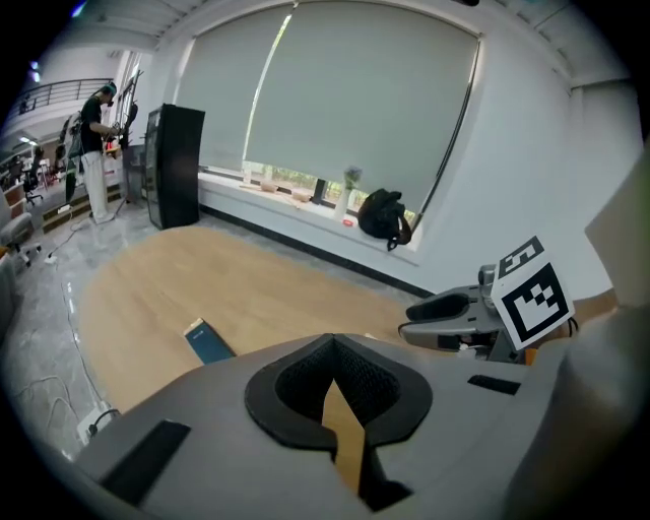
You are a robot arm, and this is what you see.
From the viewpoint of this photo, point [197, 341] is 174mm away.
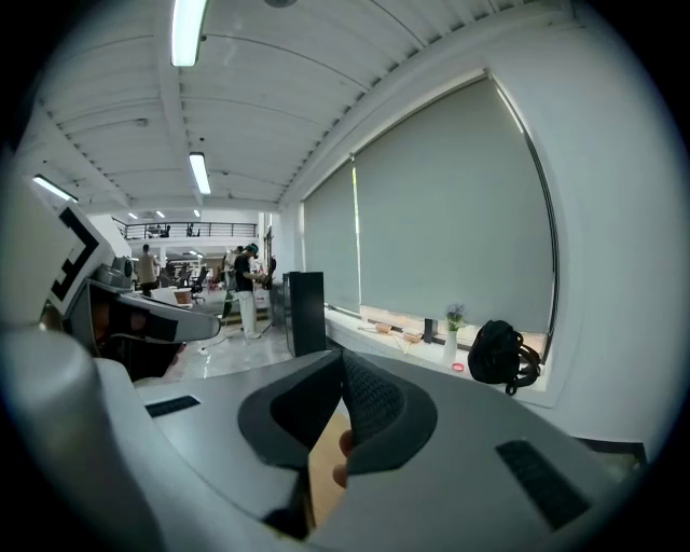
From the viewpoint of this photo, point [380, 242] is 1619mm away.
